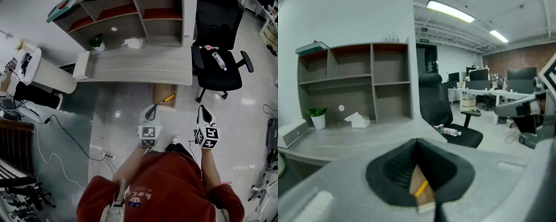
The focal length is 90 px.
Question: Relative to the camera, is the spot at (473,34) nearer than the spot at (336,94)?
Answer: Nope

Question: I wonder if the spot at (483,120) is further away from the camera than the spot at (377,95).
Answer: Yep

Question: Is the spot at (494,105) or the spot at (423,118) the nearer one?
Answer: The spot at (423,118)

Question: what is distance of the spot at (470,103) to the camera
Answer: Approx. 2.50 m

